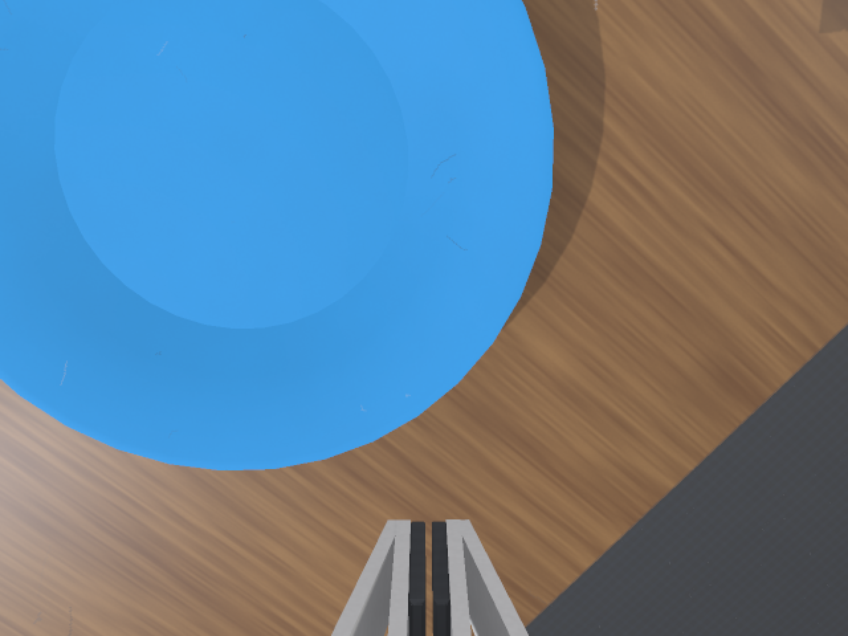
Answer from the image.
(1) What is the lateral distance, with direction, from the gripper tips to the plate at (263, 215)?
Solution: Left 4.8cm.
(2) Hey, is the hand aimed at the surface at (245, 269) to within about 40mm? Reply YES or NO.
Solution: NO.
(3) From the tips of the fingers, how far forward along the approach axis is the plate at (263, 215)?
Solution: 12.9cm.
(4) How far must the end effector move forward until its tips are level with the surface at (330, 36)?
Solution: 12.8cm.
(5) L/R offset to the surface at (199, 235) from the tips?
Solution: Left 6.7cm.
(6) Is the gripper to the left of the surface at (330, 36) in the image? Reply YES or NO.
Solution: NO.
